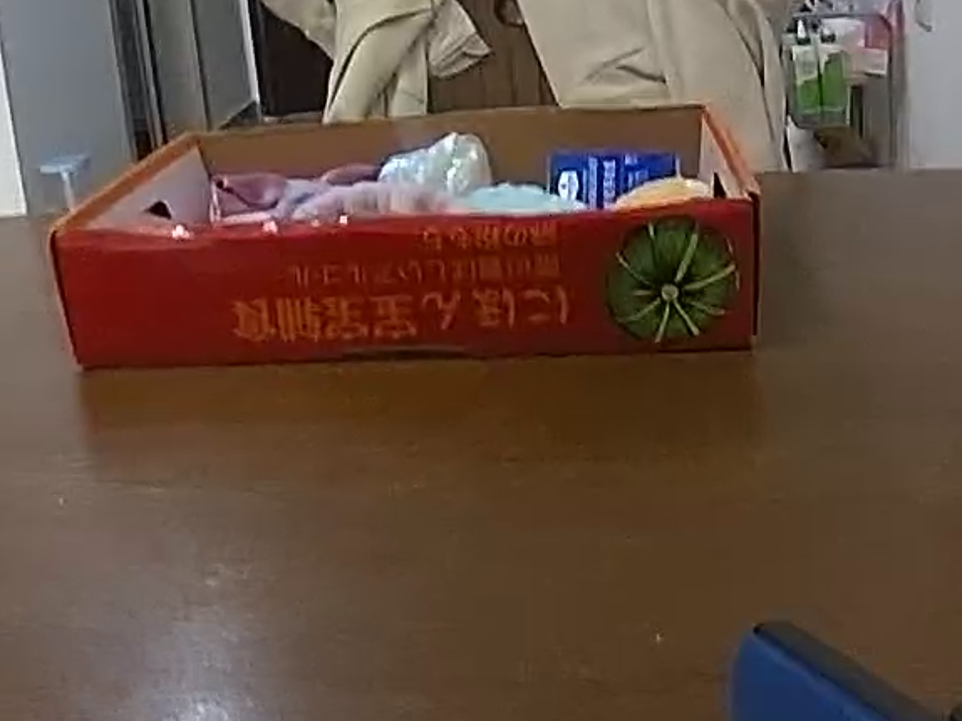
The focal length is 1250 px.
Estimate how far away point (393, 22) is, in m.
1.31
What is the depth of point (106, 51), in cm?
363.3
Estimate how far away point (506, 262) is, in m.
0.54
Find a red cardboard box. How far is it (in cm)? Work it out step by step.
Location: (582, 282)
Opposite edges: (50, 245), (757, 226)
Span in the image = sqrt((757 - 50)**2 + (245 - 226)**2) = 707 px
Real span ~ 31.9 cm
Depth = focal length * real span / span in the image = 1250 * 31.9 / 707 = 56.4 cm
